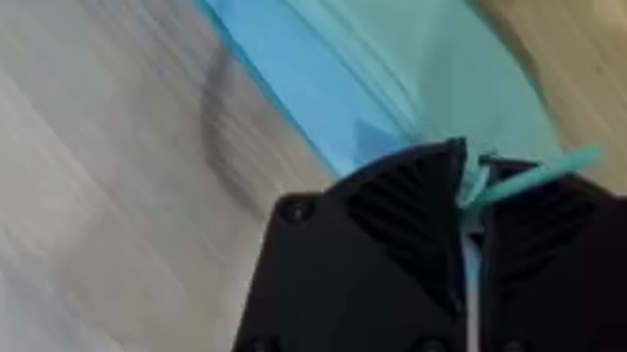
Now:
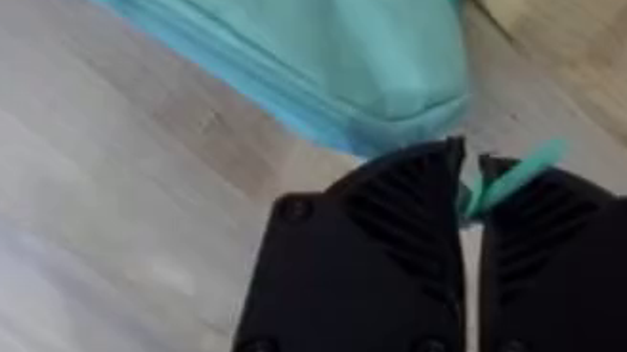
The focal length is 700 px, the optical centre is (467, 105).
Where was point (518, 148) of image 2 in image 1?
hidden
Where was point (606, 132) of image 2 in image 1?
out of view
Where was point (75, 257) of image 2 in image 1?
out of view
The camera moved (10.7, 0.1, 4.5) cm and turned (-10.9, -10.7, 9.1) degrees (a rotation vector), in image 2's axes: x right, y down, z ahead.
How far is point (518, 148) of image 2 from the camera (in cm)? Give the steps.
Same point in image 1: hidden, so can't triangulate
Estimated depth ≈ 28.8 cm
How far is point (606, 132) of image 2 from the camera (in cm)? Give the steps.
Same point in image 1: out of view, so can't triangulate
Estimated depth ≈ 28.2 cm
